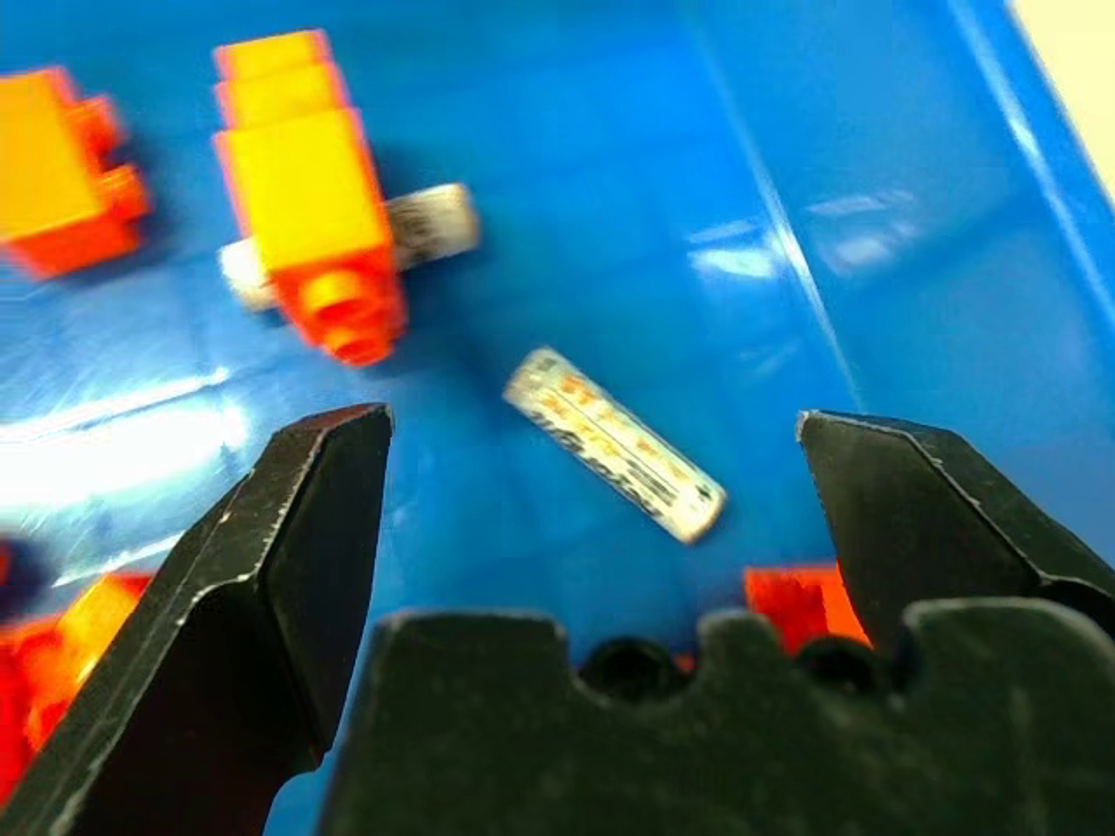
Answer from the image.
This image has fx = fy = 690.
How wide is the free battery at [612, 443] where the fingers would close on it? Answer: 1.4 centimeters
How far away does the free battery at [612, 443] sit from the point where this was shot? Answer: 13.4 centimeters
